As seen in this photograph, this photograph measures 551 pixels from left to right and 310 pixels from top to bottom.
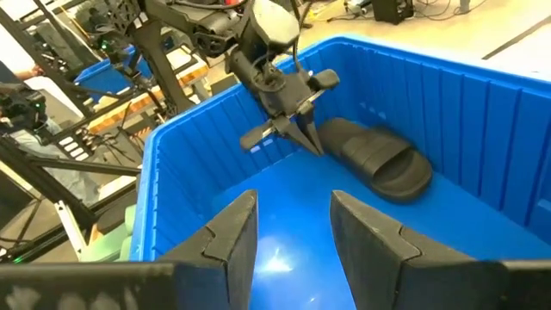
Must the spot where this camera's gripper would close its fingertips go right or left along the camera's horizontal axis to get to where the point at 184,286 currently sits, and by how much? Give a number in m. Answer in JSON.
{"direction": "left", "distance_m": 0.022}

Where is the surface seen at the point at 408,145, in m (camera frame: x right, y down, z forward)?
(0.215, -0.013, 0.448)

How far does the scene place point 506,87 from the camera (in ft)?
0.891

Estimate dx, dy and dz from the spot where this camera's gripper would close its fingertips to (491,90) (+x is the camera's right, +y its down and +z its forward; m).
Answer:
(0.215, -0.083, 0.179)

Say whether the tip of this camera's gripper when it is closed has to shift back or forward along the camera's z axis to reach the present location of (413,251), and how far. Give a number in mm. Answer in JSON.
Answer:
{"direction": "back", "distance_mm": 46}

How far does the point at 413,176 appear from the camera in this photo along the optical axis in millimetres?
426

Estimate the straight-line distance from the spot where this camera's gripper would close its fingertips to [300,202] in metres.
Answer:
0.404

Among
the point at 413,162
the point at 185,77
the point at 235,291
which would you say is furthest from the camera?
the point at 185,77

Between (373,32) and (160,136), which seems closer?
(160,136)

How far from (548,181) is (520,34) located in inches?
110.20

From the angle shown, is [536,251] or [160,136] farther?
[160,136]

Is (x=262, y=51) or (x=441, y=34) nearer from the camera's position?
(x=262, y=51)

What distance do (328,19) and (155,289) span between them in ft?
17.276

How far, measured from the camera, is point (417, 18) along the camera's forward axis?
3.387 metres

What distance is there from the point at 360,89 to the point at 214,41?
29.3 cm

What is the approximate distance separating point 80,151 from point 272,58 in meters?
1.738

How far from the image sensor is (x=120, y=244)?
573 mm

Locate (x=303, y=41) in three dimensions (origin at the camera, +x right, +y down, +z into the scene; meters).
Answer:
(0.445, -1.716, 4.311)

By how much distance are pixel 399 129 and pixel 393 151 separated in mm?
63

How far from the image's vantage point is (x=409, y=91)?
0.416m

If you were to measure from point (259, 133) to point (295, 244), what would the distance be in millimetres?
182

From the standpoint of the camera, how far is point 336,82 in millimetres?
433

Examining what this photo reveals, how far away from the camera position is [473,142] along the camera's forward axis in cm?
34.3

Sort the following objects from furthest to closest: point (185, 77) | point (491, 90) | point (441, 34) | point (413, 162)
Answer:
point (441, 34) → point (185, 77) → point (413, 162) → point (491, 90)

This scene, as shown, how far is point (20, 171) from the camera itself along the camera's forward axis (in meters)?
0.631

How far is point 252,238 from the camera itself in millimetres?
83

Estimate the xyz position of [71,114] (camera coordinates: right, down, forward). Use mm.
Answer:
(-1361, -255, 1862)
